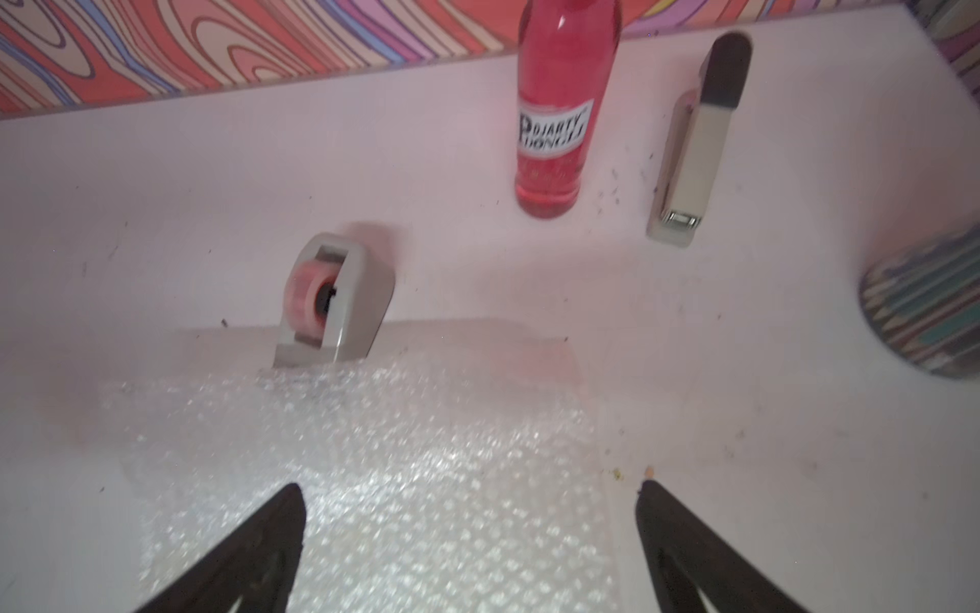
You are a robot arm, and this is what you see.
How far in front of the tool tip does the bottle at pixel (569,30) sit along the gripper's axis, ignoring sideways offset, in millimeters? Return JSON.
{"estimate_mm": 151}

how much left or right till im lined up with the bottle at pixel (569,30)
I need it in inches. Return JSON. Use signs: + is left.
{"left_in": -1.8}

